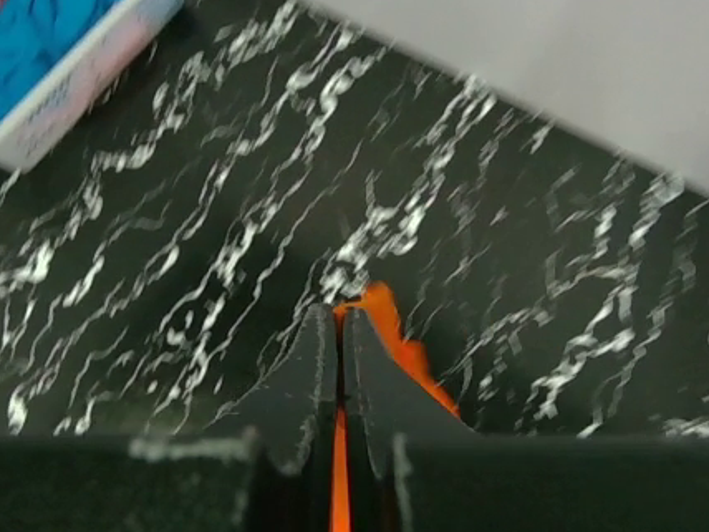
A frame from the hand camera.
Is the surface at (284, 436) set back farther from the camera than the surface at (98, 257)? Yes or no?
No
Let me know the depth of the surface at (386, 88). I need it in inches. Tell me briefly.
The depth of the surface at (386, 88) is 27 inches.
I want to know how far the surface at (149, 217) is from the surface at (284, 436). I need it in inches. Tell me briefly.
Straight-line distance, the surface at (149, 217) to the surface at (284, 436): 24 inches.
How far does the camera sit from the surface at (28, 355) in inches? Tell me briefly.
The range from the camera to the surface at (28, 355) is 24 inches.
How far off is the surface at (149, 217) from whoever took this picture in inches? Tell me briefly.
The surface at (149, 217) has a depth from the camera of 25 inches.
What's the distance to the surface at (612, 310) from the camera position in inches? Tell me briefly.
The z-distance from the camera to the surface at (612, 310) is 24 inches.
